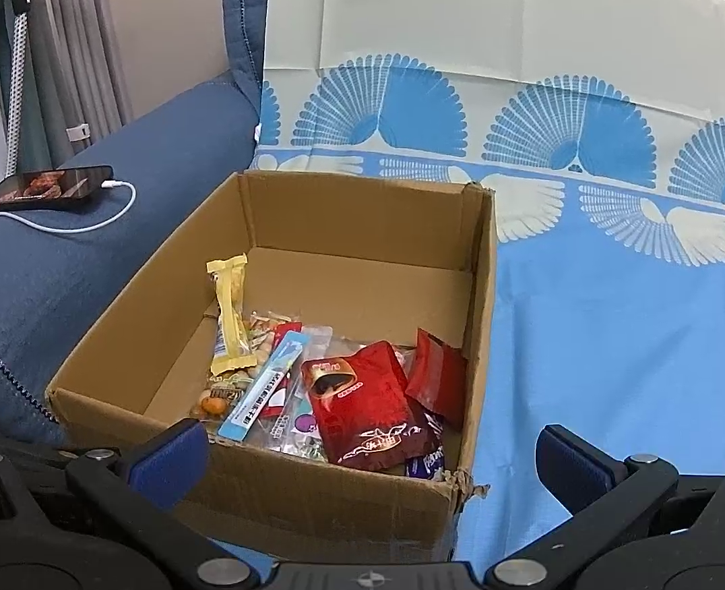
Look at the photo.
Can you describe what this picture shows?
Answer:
A cardboard box holding several colourful wrapped packets sits on a blue and white cloth, with a phone on a cable resting on blue upholstery to the left and black gripper fingers in the foreground.
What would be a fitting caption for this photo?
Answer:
A robot gripper faces a cardboard box of packaged snacks on a blue patterned cloth.
In the actual world, the point at (x=15, y=23) is how far from the red packet at (x=368, y=404)?
Answer:
863 mm
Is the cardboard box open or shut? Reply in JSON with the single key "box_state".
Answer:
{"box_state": "open"}
Depth reading at the blue cover at (x=680, y=340)?
Answer:
463 mm
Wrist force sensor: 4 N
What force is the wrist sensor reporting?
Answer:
The wrist sensor is reporting a force of 4 N.
Give the 3D distance separating the spot at (x=227, y=394) and the spot at (x=594, y=239).
Answer:
499 mm
What's the depth to the point at (x=15, y=23)?
Answer:
625 mm
